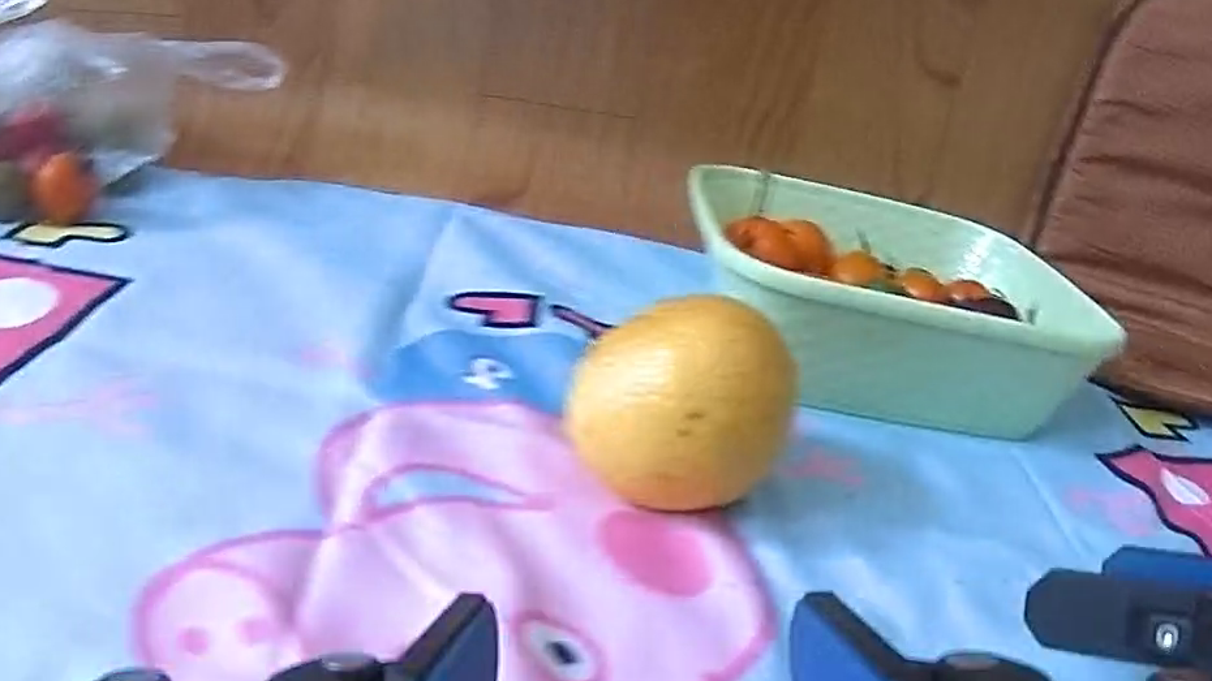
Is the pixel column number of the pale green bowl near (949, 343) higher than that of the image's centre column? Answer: yes
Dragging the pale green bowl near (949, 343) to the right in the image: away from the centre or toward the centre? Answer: away from the centre
